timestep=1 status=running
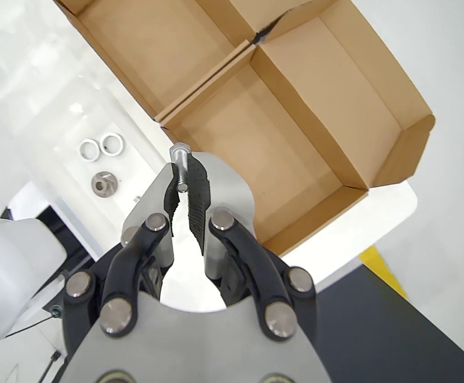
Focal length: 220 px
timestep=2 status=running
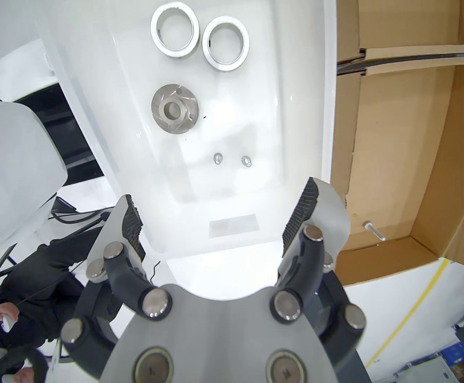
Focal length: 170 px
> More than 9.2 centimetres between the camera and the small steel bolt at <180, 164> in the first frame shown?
Yes
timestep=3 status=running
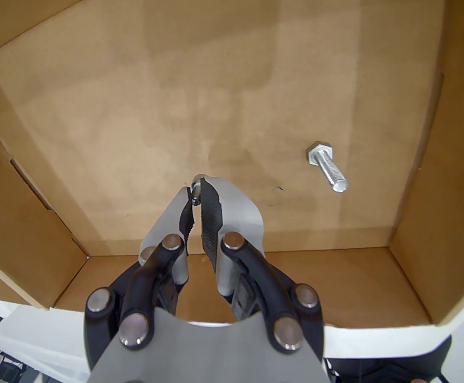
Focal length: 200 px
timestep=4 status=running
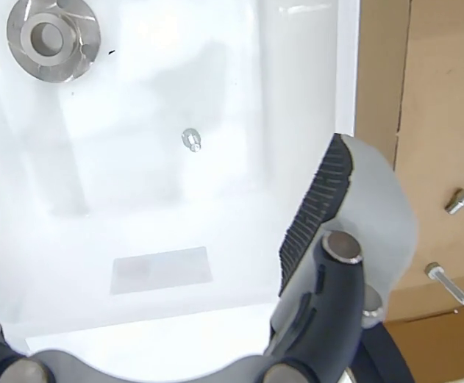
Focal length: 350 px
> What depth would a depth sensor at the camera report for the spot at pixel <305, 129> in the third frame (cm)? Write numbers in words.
Twelve centimetres
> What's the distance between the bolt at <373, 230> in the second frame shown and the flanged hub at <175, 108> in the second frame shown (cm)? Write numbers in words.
Thirty-seven centimetres
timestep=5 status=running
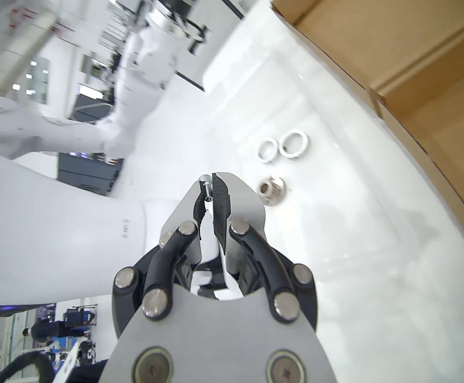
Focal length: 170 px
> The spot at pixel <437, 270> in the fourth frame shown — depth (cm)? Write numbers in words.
Thirty-five centimetres
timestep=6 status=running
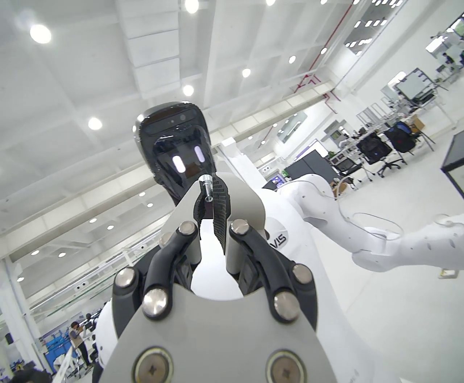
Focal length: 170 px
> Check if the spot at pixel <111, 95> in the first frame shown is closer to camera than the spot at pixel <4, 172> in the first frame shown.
Yes
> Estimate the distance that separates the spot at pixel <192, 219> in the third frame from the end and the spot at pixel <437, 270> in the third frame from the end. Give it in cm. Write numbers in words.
Twenty-three centimetres
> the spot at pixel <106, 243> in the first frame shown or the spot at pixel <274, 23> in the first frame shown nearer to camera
The spot at pixel <274, 23> in the first frame shown
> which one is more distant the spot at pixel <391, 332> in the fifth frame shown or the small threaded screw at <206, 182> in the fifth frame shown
The spot at pixel <391, 332> in the fifth frame shown
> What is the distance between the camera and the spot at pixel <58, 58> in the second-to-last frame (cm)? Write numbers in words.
Four hundred sixty-five centimetres
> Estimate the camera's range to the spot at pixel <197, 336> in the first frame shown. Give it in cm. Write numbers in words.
Six centimetres
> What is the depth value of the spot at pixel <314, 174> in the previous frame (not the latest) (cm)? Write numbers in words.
Twenty-six centimetres
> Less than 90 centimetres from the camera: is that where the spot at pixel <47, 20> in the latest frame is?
No
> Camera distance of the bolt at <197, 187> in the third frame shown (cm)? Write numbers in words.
Thirteen centimetres
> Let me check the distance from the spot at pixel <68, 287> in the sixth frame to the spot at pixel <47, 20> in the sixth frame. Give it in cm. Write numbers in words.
Six hundred seventy-four centimetres
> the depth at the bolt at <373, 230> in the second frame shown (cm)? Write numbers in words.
Twenty-eight centimetres
